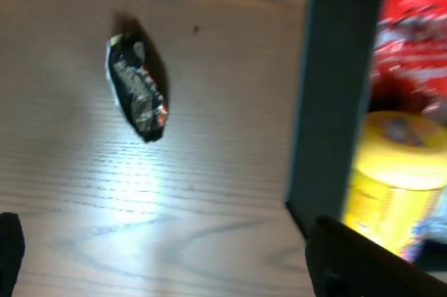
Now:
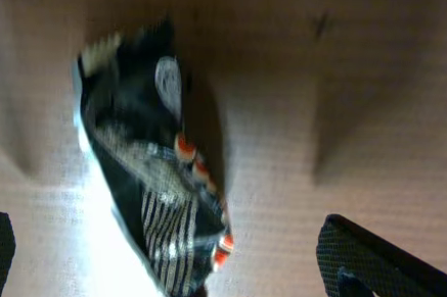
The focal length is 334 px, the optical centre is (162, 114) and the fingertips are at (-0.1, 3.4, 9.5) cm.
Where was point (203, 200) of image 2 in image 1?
[153, 92]
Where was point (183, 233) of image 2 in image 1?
[147, 109]
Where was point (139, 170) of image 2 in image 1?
[129, 82]
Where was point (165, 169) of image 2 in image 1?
[138, 80]
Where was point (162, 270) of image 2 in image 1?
[140, 127]
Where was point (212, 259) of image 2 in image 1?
[158, 117]
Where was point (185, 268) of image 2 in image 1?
[149, 124]
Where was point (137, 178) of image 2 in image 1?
[129, 87]
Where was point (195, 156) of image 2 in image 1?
[149, 72]
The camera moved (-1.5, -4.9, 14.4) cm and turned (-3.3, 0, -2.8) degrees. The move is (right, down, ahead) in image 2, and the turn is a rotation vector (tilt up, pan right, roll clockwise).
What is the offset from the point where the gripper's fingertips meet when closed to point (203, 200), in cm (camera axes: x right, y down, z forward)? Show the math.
Same point in image 1: (153, 92)
Lens distortion: small
Corrected for the turn = (153, 92) rotated by (3.3, 0, 2.8) degrees = (155, 72)
Shift in y = 72 - 200 = -128 px
Pixels from centre = 72 - 114 = -42 px
Depth = (focal length * move down - pixels from centre * move ahead) / shift = (334 * (-4.9) - (-42) * 14.4) / (-128) = (-1636.6 - (-604.8)) / (-128) = -1031.8 / (-128) = 8.1 cm
Right of the camera = (x - centre x) * depth / focal length = (203 - 162) * 8.1 / 334 = 1.0 cm
Down from the camera = (y - centre y) * depth / focal length = (200 - 114) * 8.1 / 334 = 2.1 cm
Offset = (right, down, depth) - fingertips = (1.0, 2.1, 8.1) - (-0.1, 3.4, 9.5) = (1.1, -1.3, -1.4) cm
If I closed now, would that point be between the fingertips? maybe
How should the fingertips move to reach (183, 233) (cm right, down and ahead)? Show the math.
Same point in image 1: (147, 109)
Lens distortion: small
Corrected for the turn = (147, 109) rotated by (3.3, 0, 2.8) degrees = (148, 89)
Shift in y = 89 - 233 = -144 px
Pixels from centre = 89 - 114 = -25 px
Depth = (focal length * move down - pixels from centre * move ahead) / shift = (334 * (-4.9) - (-25) * 14.4) / (-144) = (-1636.6 - (-360)) / (-144) = -1276.6 / (-144) = 8.9 cm
Right of the camera = (x - centre x) * depth / focal length = (183 - 162) * 8.9 / 334 = 0.6 cm
Down from the camera = (y - centre y) * depth / focal length = (233 - 114) * 8.9 / 334 = 3.2 cm
Offset = (right, down, depth) - fingertips = (0.6, 3.2, 8.9) - (-0.1, 3.4, 9.5) = (0.7, -0.2, -0.6) cm
If I closed now, would that point be between the fingertips? yes
